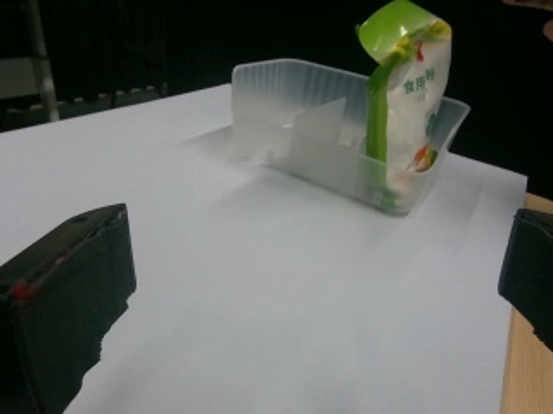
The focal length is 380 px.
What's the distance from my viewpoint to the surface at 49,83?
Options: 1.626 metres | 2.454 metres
1.626 metres
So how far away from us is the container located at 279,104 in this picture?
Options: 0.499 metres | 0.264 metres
0.499 metres
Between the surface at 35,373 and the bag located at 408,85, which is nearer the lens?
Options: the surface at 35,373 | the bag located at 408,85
the surface at 35,373
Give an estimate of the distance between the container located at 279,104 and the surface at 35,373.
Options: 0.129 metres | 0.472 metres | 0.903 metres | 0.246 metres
0.472 metres
